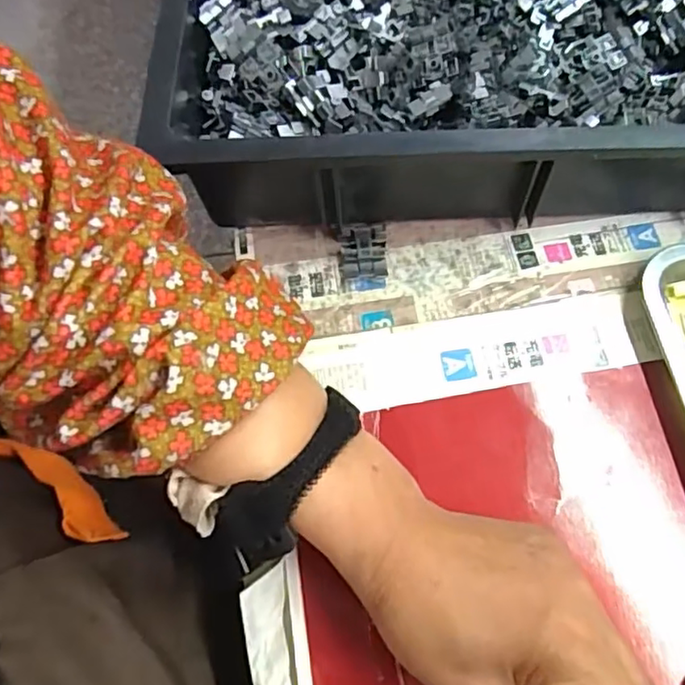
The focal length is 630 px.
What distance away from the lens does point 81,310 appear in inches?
9.14

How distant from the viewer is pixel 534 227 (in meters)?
0.415

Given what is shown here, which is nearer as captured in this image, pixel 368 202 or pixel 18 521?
pixel 18 521

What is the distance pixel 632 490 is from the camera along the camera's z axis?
1.100 ft

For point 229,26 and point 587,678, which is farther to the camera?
point 229,26

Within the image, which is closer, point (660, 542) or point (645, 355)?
point (660, 542)

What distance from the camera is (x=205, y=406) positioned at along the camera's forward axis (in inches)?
9.49

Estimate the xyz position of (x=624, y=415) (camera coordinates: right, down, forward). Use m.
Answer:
(0.164, 0.042, 0.353)

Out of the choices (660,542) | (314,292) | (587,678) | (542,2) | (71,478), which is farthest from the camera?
(542,2)

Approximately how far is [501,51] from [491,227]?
0.146 metres

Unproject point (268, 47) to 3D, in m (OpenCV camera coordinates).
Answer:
(-0.048, -0.195, 0.403)

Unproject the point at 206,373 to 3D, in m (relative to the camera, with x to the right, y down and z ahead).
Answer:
(-0.049, 0.010, 0.239)

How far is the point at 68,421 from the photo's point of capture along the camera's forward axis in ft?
0.807

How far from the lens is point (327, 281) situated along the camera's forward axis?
0.405m

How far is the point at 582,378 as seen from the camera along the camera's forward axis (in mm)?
362

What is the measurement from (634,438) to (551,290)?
0.345ft

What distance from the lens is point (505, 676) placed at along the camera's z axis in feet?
0.843

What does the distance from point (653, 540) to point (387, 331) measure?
0.186 meters

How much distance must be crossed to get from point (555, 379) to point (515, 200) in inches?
4.67

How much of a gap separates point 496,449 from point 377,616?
0.376 feet

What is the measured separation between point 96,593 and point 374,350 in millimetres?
185

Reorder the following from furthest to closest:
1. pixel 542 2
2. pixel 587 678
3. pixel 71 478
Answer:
1. pixel 542 2
2. pixel 71 478
3. pixel 587 678

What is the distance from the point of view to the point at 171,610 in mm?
327
